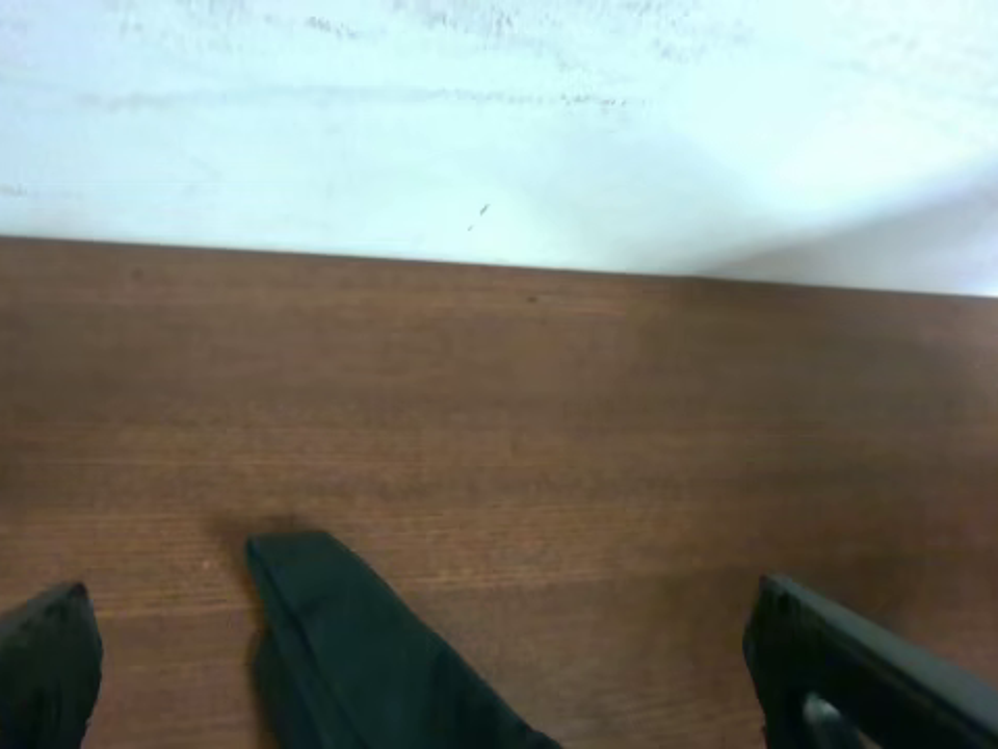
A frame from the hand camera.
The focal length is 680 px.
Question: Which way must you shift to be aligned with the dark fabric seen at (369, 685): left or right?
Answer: Left, no doubt.

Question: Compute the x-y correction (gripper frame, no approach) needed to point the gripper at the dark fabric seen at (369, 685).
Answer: Move the gripper 1.8 centimetres left and 11.0 centimetres down.

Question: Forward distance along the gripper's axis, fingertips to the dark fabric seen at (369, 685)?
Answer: 7.8 centimetres forward.

